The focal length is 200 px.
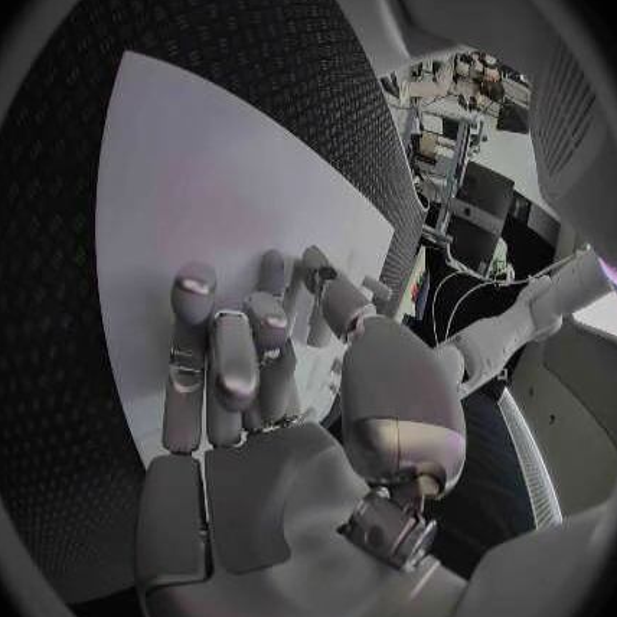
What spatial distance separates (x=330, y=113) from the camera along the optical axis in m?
0.12

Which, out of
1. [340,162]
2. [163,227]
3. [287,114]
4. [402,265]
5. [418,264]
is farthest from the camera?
[418,264]

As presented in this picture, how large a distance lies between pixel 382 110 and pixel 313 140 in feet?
0.42

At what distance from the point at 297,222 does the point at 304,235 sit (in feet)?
0.04

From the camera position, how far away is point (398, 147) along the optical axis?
0.24 meters

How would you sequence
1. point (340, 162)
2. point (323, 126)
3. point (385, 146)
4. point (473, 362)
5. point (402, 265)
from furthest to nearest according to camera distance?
point (402, 265) > point (473, 362) > point (385, 146) > point (340, 162) > point (323, 126)

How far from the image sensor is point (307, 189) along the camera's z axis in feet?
0.44

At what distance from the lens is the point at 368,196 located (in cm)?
21.3

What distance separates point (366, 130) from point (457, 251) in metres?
1.21

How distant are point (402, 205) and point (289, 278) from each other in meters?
0.31

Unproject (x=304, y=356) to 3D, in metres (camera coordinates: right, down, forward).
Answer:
(-0.004, 0.046, 0.227)

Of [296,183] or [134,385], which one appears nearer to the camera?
[134,385]

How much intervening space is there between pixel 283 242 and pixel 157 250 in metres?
0.08

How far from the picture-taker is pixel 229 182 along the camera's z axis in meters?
0.09

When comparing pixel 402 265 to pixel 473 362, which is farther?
pixel 402 265

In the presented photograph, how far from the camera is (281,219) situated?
0.13m

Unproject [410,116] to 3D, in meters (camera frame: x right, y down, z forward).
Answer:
(0.607, -0.910, 0.843)

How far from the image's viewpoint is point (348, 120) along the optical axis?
138 mm

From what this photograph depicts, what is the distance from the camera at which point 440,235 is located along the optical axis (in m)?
0.95

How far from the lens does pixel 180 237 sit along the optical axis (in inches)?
3.16

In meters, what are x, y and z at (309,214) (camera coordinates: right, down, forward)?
(0.001, -0.059, 0.145)

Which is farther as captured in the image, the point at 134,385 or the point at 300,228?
the point at 300,228
